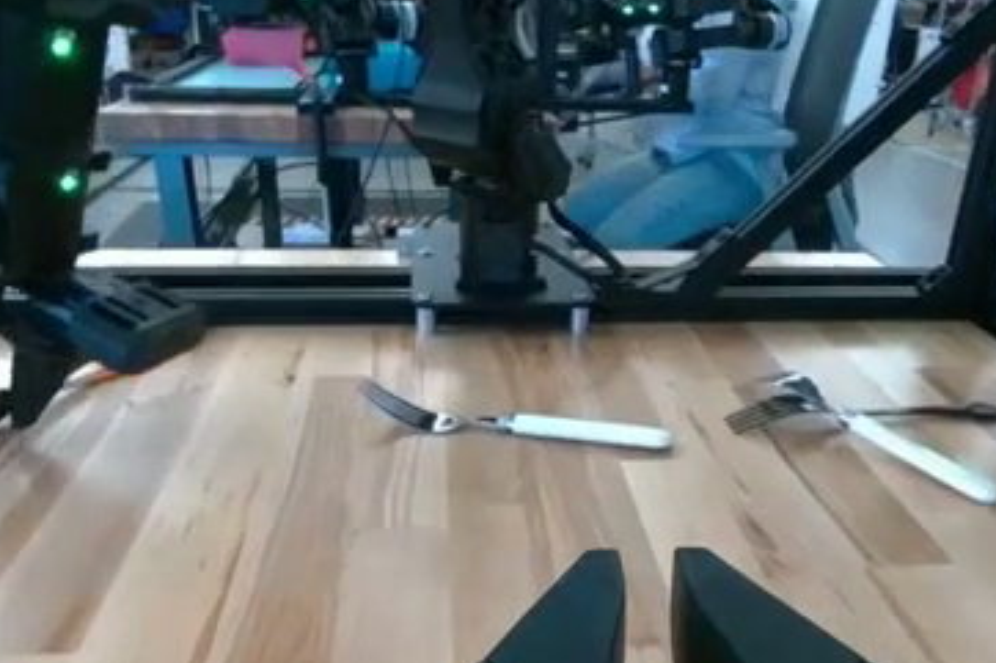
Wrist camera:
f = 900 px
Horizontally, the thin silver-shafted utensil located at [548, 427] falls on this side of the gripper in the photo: left
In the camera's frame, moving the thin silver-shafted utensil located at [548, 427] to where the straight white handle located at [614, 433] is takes 36 mm right, 3 mm down and 4 mm back.
